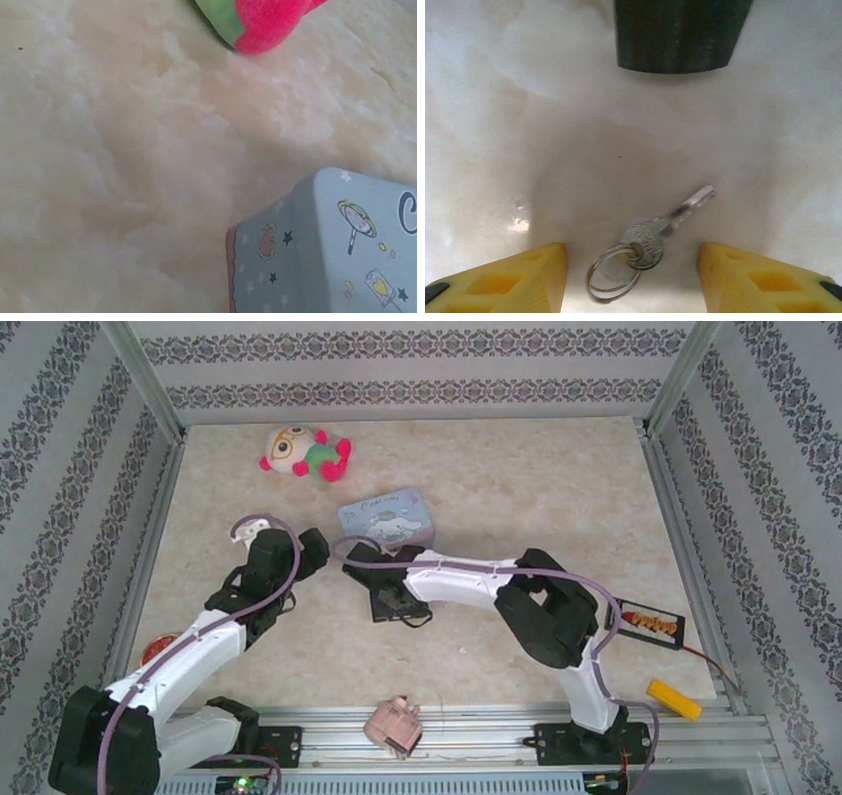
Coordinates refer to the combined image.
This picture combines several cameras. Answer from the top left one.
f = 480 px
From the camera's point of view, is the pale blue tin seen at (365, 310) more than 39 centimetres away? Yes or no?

no

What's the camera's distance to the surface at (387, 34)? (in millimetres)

It's about 470 millimetres away.

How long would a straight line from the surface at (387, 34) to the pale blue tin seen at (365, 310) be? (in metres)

roughly 0.336 metres

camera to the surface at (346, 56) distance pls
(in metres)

Estimated at 0.420 metres.

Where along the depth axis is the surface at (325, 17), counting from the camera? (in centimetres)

Depth: 43.2 centimetres.

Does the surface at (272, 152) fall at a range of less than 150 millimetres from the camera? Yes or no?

no

